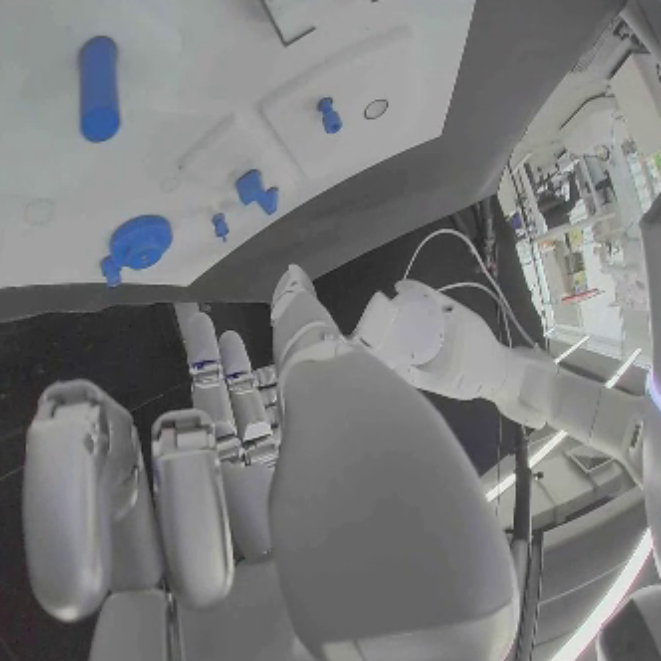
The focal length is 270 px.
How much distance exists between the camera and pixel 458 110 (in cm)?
25.6

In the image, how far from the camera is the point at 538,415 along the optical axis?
0.394 metres

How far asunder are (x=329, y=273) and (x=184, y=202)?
1.977ft

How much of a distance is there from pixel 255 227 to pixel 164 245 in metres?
0.133

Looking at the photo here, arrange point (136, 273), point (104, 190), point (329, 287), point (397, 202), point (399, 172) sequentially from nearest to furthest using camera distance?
point (104, 190)
point (136, 273)
point (399, 172)
point (397, 202)
point (329, 287)

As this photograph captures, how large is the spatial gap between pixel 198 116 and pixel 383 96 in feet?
0.479

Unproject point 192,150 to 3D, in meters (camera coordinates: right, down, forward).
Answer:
(-0.098, -0.110, 0.169)

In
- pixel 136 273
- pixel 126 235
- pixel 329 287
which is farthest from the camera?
pixel 329 287

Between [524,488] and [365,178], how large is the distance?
64.2 cm

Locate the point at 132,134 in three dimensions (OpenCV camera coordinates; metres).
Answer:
(-0.118, -0.103, 0.125)

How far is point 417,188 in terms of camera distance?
44.8 cm

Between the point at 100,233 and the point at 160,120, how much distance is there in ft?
0.362

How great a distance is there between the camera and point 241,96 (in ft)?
0.491

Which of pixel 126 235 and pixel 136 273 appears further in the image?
pixel 136 273

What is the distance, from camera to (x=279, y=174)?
0.248 meters

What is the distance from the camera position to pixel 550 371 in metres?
0.389

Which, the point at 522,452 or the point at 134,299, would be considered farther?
the point at 522,452

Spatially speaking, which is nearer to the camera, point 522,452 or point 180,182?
point 180,182

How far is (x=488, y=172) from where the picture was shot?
1.549 ft

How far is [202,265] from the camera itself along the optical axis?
14.12 inches

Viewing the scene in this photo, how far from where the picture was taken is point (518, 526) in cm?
45.2

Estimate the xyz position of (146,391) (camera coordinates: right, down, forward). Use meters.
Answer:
(-0.582, 0.135, 0.716)

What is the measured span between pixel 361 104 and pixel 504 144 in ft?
1.068
